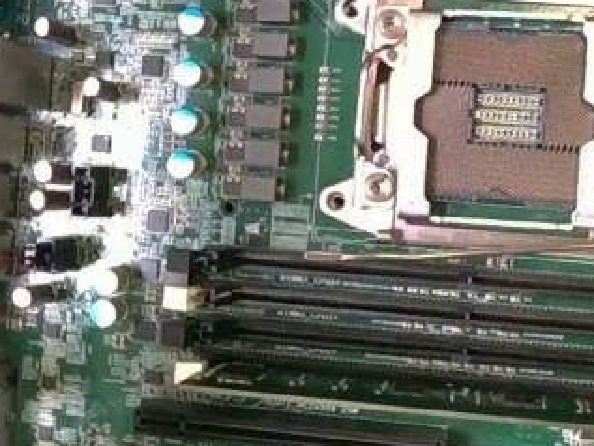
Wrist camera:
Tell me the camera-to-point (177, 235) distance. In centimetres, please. 23.0
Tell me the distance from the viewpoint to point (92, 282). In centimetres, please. 23.6
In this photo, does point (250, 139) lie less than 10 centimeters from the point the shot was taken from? no
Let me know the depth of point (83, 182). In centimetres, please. 22.6
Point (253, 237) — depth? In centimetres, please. 22.4
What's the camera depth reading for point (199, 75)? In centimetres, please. 21.7
